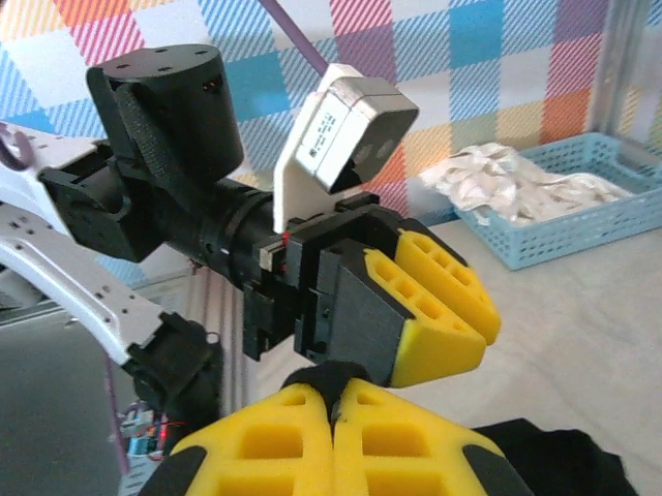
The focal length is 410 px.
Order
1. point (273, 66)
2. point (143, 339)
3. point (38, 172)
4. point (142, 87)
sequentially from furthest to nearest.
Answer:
point (273, 66)
point (143, 339)
point (38, 172)
point (142, 87)

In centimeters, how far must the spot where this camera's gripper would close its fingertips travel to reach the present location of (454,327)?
8.5

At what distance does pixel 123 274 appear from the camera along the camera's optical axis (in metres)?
0.758

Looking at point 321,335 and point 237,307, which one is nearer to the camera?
point 321,335

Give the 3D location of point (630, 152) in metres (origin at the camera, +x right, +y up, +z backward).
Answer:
(0.513, 0.164, -0.679)

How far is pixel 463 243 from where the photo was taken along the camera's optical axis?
0.687 m

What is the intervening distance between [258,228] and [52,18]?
528mm

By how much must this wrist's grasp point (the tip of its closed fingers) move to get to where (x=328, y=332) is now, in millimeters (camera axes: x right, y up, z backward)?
(0, -2, -88)

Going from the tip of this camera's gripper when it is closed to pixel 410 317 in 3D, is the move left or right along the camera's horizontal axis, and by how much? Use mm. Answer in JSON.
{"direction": "right", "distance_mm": 30}

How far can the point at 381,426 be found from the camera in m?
0.070

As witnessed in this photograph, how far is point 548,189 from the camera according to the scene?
0.683 m

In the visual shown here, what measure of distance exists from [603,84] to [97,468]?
0.962 meters

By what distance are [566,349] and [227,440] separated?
21.15 inches

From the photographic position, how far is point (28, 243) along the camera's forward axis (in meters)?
0.399

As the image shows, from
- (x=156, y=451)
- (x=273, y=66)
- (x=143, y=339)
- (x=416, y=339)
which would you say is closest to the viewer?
(x=416, y=339)

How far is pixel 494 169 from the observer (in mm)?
671

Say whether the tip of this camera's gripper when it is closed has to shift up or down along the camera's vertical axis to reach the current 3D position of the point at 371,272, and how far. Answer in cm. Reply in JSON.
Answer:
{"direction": "up", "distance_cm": 2.6}

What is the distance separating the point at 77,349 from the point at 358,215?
2.128 ft

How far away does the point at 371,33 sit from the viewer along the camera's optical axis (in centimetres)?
59.5

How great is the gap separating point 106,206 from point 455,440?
0.239 m

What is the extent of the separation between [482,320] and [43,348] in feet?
2.445

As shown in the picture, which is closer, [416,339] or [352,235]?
[416,339]

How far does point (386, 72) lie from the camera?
631 mm

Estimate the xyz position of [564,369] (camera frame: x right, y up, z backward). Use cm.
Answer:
(28.0, -14.1, -47.4)

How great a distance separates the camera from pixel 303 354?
198 millimetres

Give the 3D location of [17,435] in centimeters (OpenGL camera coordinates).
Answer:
(-42.0, -25.3, -54.8)

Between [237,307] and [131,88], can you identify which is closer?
[131,88]
